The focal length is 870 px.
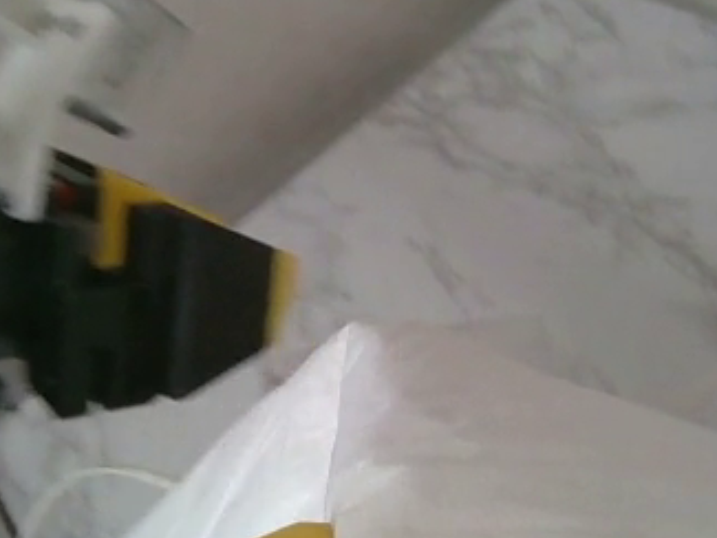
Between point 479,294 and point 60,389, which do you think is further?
point 479,294

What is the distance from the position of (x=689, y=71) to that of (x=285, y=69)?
13.84 inches

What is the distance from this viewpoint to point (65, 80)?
0.246 metres

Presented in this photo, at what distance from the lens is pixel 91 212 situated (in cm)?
27.1

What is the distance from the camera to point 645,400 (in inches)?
22.58

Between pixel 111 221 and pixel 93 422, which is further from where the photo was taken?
pixel 93 422

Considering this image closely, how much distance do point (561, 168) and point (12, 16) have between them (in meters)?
0.523

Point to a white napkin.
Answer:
(550,455)

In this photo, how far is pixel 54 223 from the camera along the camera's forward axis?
25.8 centimetres

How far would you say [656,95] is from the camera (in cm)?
72.3

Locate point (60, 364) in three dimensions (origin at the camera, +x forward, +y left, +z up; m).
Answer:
(0.260, 0.090, -0.029)

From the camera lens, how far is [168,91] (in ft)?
2.403

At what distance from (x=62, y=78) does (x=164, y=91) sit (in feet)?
1.643

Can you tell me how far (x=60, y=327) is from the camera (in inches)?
10.15

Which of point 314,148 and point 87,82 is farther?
point 314,148

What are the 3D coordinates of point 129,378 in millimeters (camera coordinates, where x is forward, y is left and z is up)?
(274, 73, -34)

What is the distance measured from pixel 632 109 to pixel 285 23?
12.17 inches

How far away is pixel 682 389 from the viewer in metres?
0.570
